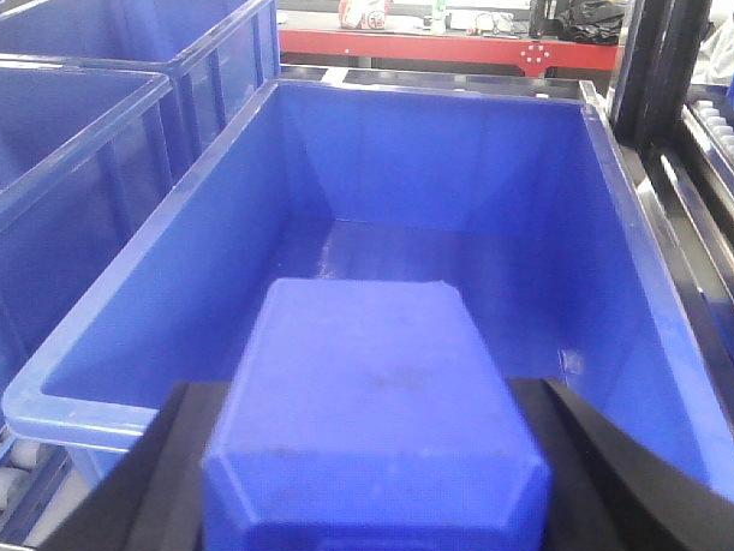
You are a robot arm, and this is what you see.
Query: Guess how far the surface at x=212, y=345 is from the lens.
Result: 51.4 centimeters
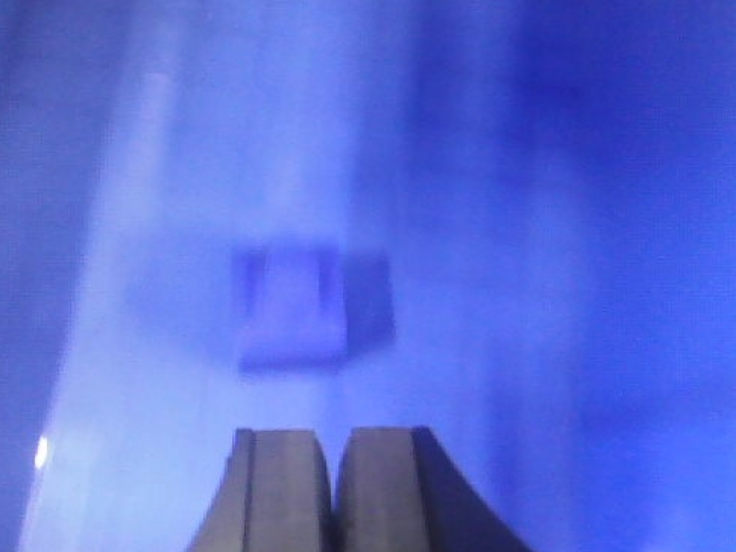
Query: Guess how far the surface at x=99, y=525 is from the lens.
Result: 32.0 centimeters
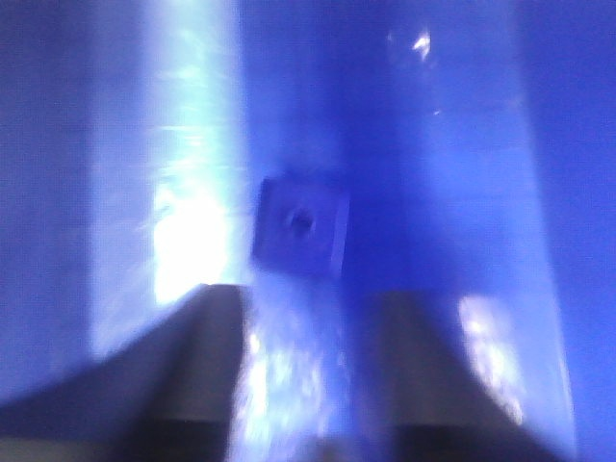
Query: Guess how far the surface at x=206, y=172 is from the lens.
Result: 29.8 centimeters
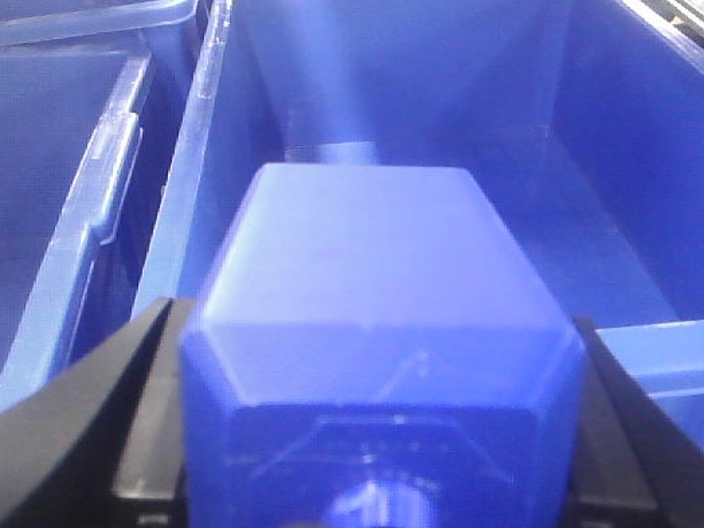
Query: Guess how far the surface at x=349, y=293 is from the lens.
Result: 8.0 centimeters
